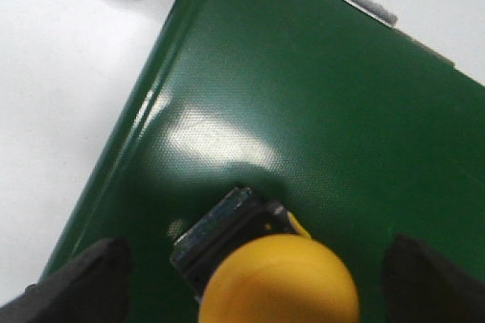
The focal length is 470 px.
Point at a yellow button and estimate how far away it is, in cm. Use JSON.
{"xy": [279, 311], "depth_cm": 11.6}
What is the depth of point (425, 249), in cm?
10.5
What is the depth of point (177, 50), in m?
0.172
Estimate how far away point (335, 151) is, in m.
0.188
